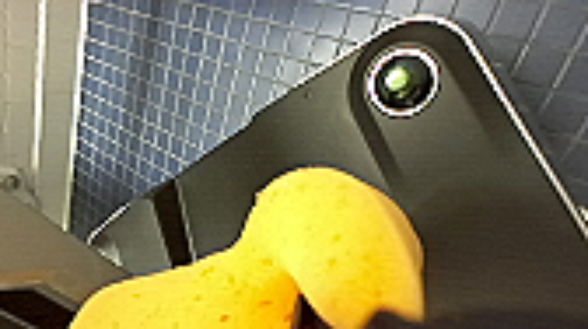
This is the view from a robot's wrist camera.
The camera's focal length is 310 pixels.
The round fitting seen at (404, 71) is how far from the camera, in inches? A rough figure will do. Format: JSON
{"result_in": 9}
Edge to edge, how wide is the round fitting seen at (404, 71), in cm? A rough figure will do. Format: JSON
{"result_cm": 5}
